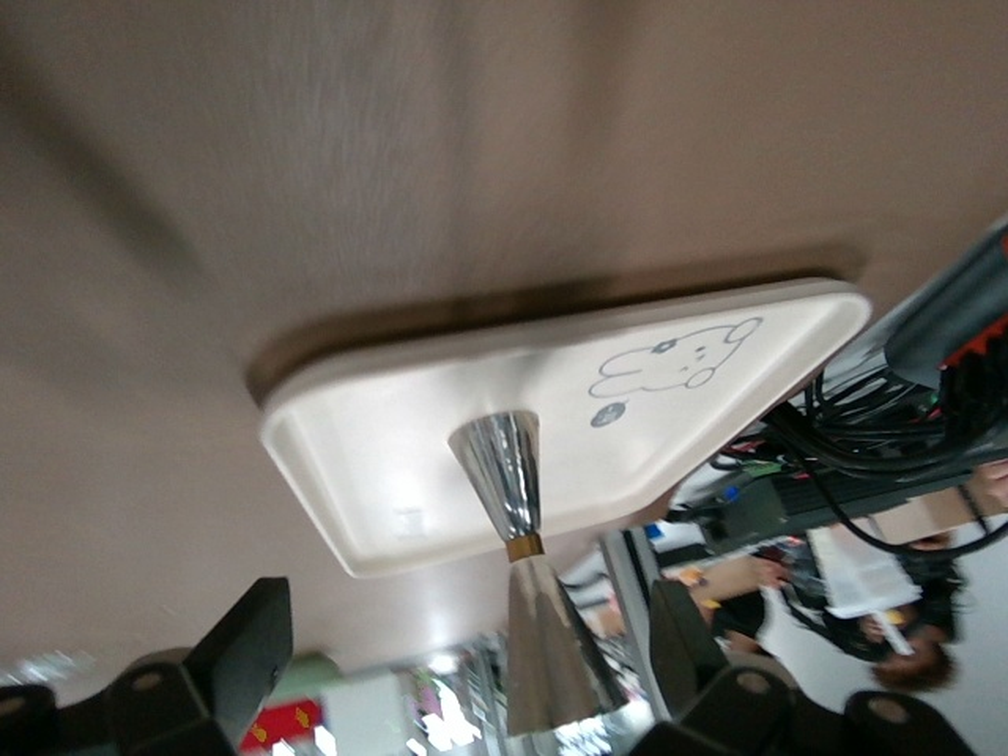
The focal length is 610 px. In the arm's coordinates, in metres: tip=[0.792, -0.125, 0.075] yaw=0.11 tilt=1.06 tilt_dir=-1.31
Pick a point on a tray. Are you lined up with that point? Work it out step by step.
Tray: at (378, 457)
Where the gripper would land if lowered vertically: (412, 372)
Offset right in the picture ≈ -0.025 m
Offset up in the picture ≈ -0.070 m
Picture right, in the arm's axes = (cos(yaw), sin(yaw)) = (cos(0.11), sin(0.11)) = (0.994, 0.110)
Picture up, in the arm's axes = (-sin(yaw), cos(yaw)) = (-0.110, 0.994)
Move = offset right × picture right + offset up × picture up = -0.025 × (0.994, 0.110) + (-0.070) × (-0.110, 0.994) = (-0.017, -0.072) m
New position = tip + move = (0.792, -0.125) + (-0.017, -0.072) = (0.775, -0.197) m
Length of the move = √((-0.017)² + (-0.072)²) = 0.074 m
Lined up (within 0.02 m)? 0.074 ≥ 0.02, so no
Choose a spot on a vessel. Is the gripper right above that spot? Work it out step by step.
Vessel: at (504, 473)
Where the gripper would land if lowered vertically: (412, 372)
Offset right in the picture ≈ 0.024 m
Offset up in the picture ≈ -0.060 m
Picture right, in the arm's axes = (cos(yaw), sin(yaw)) = (cos(0.11), sin(0.11)) = (0.994, 0.110)
Picture up, in the arm's axes = (-sin(yaw), cos(yaw)) = (-0.110, 0.994)
Move = offset right × picture right + offset up × picture up = 0.024 × (0.994, 0.110) + (-0.060) × (-0.110, 0.994) = (0.030, -0.057) m
New position = tip + move = (0.792, -0.125) + (0.030, -0.057) = (0.822, -0.182) m
Length of the move = √(0.030² + (-0.057)²) = 0.064 m
Lined up (within 0.02 m)? 0.064 ≥ 0.02, so no
